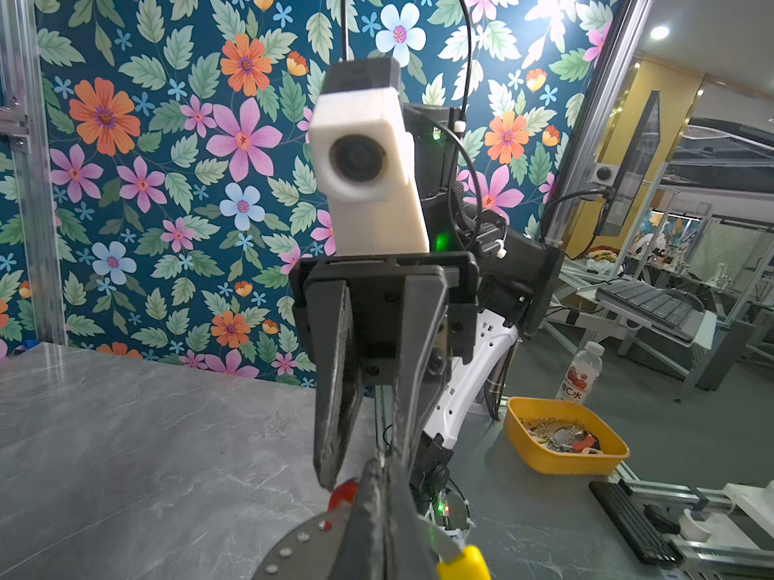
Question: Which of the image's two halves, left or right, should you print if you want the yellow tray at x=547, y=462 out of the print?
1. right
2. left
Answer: 2

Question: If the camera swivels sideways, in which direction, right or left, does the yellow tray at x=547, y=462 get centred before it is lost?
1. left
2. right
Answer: 2

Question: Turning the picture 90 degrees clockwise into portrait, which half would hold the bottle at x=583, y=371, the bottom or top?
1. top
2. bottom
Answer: 2

